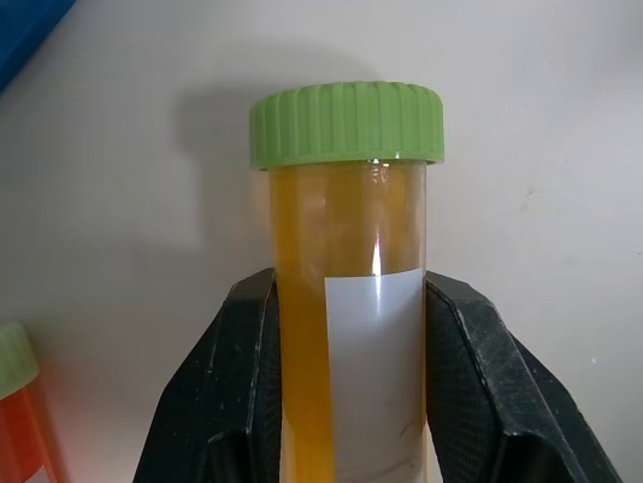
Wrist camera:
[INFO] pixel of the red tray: No red tray in this image.
[INFO] the yellow tube @ (352,316) observed depth: 8 cm.
[INFO] farther from camera (the surface at (606,112) vs the surface at (338,348)): The surface at (606,112).
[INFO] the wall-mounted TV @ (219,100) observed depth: Wall-mounted TV not visible.
